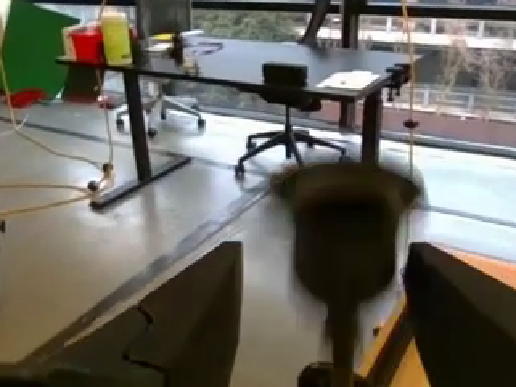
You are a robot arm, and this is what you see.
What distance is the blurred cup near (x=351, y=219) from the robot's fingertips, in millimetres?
14 millimetres
